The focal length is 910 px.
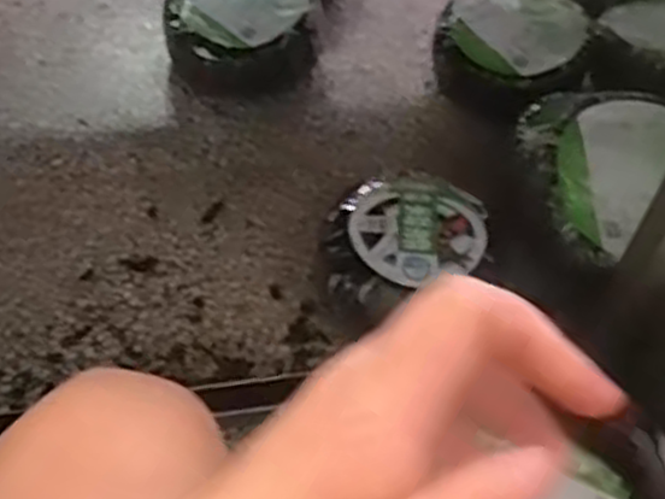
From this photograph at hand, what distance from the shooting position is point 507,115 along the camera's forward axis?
3.418 ft

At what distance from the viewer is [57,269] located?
3.171 ft

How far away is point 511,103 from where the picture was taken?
1039mm

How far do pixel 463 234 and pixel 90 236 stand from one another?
1.316 feet

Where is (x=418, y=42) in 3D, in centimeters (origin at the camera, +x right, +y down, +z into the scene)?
(11.6, -27.8, 121.6)

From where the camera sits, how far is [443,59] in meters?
1.093

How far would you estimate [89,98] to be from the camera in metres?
1.104

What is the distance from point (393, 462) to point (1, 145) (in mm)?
943

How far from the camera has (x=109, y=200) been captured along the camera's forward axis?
40.10 inches

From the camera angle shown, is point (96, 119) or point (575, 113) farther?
point (96, 119)

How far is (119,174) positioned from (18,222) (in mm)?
126

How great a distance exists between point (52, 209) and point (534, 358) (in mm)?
844

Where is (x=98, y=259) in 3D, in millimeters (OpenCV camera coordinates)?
(-252, 11, 974)

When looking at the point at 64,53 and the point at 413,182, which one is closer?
the point at 413,182

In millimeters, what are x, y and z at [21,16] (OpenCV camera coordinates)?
(-417, -312, 1190)

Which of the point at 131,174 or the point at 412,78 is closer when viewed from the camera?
the point at 131,174

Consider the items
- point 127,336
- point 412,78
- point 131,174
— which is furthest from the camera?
point 412,78

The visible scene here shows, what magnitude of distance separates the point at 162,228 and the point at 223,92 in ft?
0.706

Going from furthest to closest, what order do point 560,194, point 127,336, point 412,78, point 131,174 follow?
1. point 412,78
2. point 131,174
3. point 127,336
4. point 560,194

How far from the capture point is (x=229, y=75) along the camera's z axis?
42.90 inches

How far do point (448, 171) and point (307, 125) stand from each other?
18.1cm

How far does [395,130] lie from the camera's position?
3.732ft

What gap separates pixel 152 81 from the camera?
113.7cm
